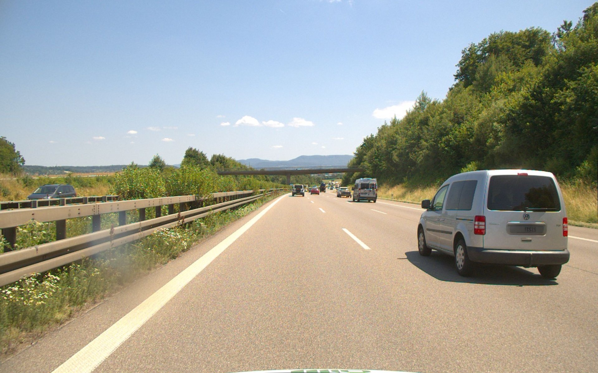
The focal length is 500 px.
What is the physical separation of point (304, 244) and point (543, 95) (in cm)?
3559

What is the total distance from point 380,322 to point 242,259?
510 cm

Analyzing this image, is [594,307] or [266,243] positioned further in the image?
[266,243]

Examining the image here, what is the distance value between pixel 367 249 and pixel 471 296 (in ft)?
17.1

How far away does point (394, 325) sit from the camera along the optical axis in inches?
215

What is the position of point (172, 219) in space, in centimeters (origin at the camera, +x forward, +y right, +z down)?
(1252, -328, 86)

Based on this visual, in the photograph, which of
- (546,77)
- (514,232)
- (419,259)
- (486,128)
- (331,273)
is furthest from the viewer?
(486,128)

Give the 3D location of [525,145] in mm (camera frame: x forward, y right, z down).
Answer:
(48124, 21203, -3481)

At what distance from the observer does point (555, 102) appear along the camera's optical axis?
40500 millimetres

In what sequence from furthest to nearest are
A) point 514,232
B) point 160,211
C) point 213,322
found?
1. point 160,211
2. point 514,232
3. point 213,322

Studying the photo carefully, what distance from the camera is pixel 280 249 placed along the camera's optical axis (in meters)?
11.9

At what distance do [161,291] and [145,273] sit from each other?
4.49ft

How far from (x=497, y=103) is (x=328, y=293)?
5204 cm

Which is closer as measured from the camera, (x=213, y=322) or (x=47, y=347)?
(x=47, y=347)

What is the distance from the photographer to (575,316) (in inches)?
239

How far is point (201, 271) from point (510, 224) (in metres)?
5.05

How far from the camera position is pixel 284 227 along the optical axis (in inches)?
725

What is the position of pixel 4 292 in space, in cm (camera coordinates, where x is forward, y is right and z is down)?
(519, -309, 107)

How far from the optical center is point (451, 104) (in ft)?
244

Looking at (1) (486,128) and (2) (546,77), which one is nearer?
(2) (546,77)

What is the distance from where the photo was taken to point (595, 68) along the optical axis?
120ft

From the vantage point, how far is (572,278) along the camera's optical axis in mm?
7622

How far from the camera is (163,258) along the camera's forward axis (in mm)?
9583
